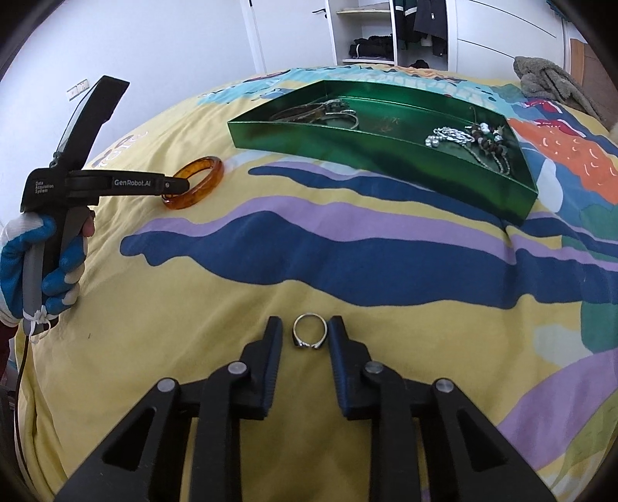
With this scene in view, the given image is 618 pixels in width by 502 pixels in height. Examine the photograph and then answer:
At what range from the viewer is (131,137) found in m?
0.527

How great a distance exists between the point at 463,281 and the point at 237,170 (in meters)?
0.203

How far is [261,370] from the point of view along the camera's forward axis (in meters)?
0.076

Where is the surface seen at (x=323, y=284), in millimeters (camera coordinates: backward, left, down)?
(-121, -9, 13)

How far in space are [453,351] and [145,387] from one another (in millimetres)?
159

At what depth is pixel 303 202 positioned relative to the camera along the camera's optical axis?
0.159 m

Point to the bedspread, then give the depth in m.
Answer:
(193,309), 0.121 m

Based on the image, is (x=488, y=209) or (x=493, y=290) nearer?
(x=493, y=290)

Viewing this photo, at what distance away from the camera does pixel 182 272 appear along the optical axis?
0.138m

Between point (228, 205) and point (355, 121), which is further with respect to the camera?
point (355, 121)

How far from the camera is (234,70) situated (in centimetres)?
167.6

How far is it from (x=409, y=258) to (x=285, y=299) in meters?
0.070

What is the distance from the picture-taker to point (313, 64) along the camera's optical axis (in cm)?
160.7

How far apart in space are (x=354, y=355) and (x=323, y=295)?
39 mm

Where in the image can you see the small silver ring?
[310,336]

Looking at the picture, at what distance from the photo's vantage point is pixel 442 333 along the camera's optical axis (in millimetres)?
94

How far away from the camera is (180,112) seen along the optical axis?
528 mm

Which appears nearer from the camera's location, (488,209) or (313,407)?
(313,407)

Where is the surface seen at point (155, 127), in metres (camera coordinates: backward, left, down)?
(-0.488, 0.421, -0.371)
